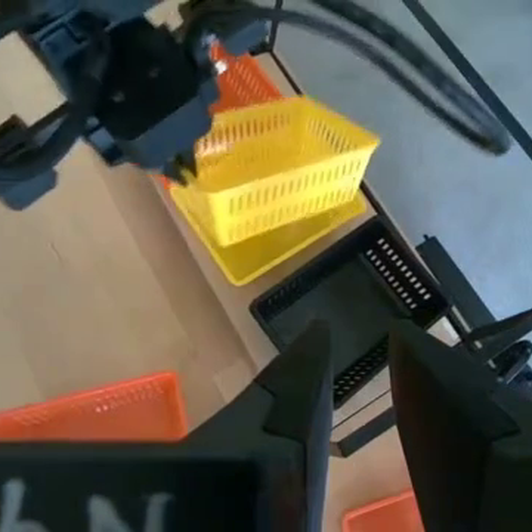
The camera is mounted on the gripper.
Hit the black basket at (362,285) from its left side, as seen in the image: would it move toward the picture's middle?
No.
A puck slides from the orange basket at (130,411) horizontally toward the right border of the image. Will it go over the image's central vertical line?
Yes.
